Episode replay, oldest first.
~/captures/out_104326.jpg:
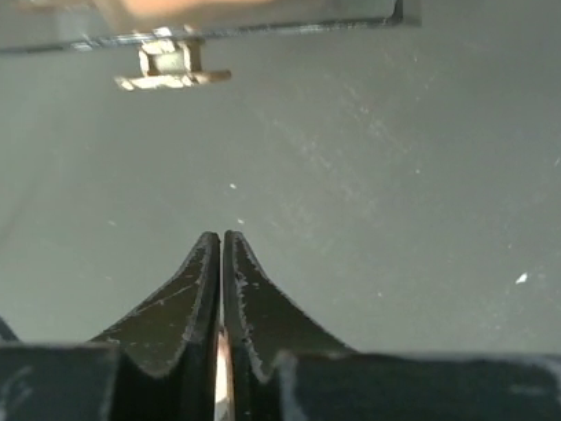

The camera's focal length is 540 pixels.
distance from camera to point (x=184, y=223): 0.328 m
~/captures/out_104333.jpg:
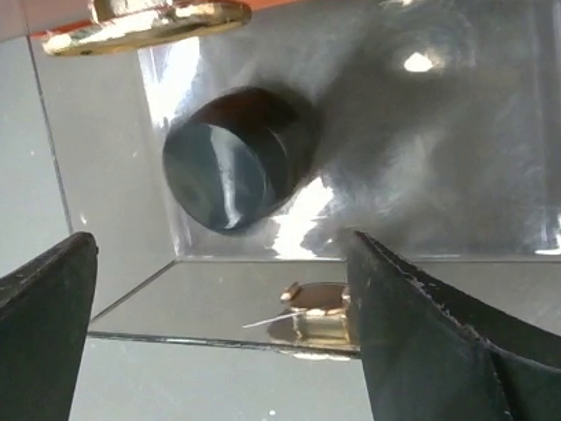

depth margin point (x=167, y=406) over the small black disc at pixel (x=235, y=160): 0.134 m
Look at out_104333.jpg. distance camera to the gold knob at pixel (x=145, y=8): 0.096 m
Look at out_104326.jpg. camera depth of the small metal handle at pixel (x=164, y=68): 0.178 m
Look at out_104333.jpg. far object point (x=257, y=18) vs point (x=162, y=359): Point (x=162, y=359)
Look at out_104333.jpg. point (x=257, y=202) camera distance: 0.146 m
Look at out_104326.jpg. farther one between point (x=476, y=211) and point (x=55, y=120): Point (x=55, y=120)
